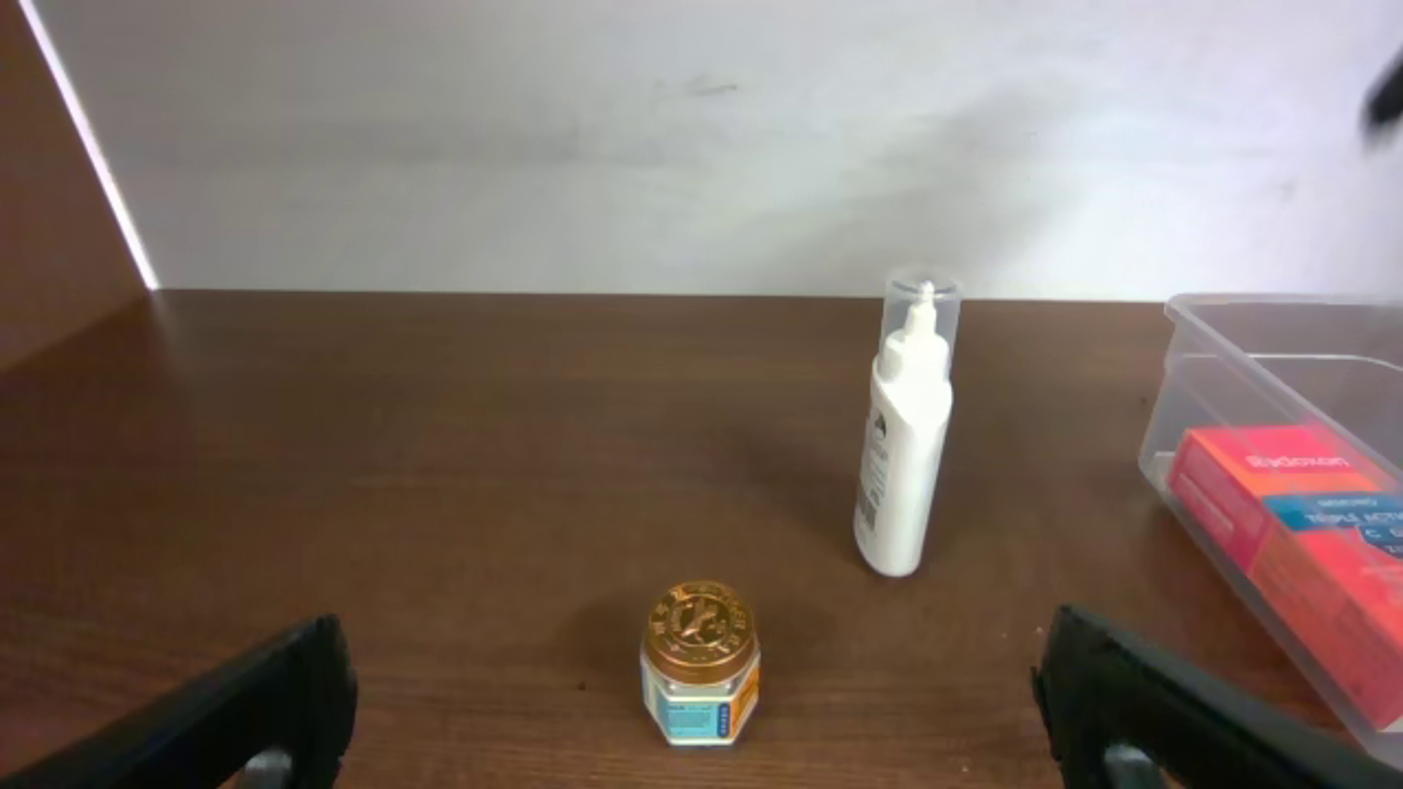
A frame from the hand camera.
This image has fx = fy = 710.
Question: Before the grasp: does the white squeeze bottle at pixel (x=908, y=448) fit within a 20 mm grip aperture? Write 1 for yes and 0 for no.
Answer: 0

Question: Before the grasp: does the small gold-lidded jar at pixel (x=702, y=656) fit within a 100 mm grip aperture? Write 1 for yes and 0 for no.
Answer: 1

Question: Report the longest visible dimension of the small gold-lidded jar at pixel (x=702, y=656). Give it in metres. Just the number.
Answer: 0.060

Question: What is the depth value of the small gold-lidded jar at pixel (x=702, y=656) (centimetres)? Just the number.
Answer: 24.8

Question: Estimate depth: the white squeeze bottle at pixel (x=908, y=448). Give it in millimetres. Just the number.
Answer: 301

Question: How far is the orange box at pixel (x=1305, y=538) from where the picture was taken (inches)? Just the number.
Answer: 11.8

